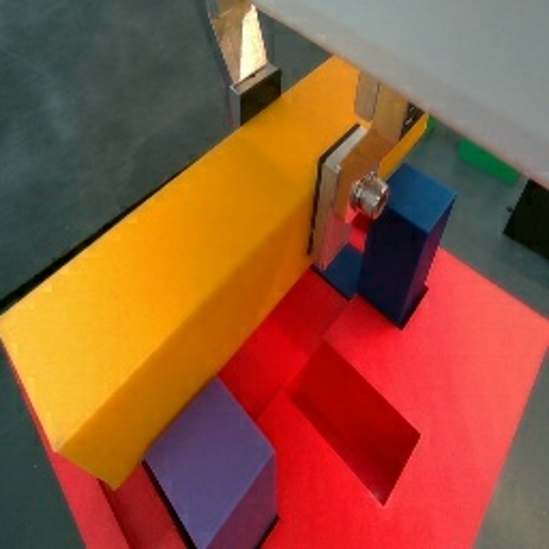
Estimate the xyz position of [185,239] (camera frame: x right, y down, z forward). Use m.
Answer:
(-0.025, -0.009, 0.104)

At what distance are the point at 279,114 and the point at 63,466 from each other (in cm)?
15.3

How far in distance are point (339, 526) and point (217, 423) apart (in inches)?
2.83

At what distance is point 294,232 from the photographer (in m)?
0.117

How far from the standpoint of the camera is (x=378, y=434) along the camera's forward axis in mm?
187

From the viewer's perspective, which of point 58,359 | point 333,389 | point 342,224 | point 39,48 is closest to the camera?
point 58,359

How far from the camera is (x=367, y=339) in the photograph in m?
0.189

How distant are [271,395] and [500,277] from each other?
223 mm

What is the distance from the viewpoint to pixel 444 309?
19.8cm

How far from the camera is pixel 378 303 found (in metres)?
0.196

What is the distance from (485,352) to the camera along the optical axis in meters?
0.183

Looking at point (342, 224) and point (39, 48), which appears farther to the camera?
point (39, 48)

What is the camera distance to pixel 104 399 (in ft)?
0.263

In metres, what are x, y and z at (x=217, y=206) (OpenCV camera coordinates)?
(-0.016, -0.017, 0.110)

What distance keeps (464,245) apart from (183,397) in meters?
0.285

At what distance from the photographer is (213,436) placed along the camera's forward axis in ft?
0.352

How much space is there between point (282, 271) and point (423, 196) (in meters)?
0.089

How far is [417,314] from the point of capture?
197 millimetres

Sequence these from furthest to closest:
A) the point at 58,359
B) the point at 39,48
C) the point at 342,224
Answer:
the point at 39,48, the point at 342,224, the point at 58,359

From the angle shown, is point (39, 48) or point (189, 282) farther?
point (39, 48)

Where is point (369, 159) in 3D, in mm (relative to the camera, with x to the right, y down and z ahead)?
(33, -29, 109)
